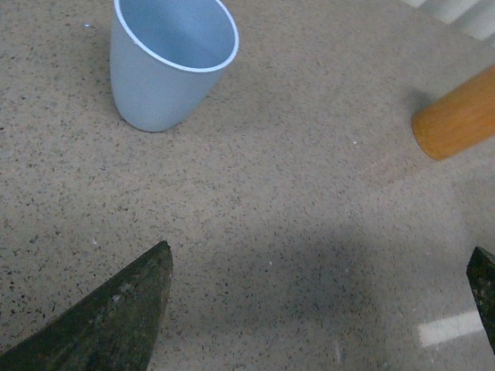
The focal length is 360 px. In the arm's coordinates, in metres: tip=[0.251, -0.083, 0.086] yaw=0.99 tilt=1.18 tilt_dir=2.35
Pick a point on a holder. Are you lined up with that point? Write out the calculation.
Holder: pixel (473, 110)
Going straight down, the gripper lands at: (164, 361)
Error right in the image ≈ 0.284 m
Error up in the image ≈ 0.287 m
Image right, in the arm's axes = (cos(yaw), sin(yaw)) = (cos(0.99), sin(0.99)) = (0.549, 0.836)
Image up, in the arm's axes = (-sin(yaw), cos(yaw)) = (-0.836, 0.549)
Move = error right · image right + error up · image up = 0.284 · (0.549, 0.836) + 0.287 · (-0.836, 0.549) = (-0.084, 0.395) m
Target = tip + move = (0.251, -0.083) + (-0.084, 0.395) = (0.167, 0.312) m
Length of the move = √((-0.084)² + 0.395²) = 0.404 m
Lined up (within 0.02 m)? 0.404 ≥ 0.02, so no
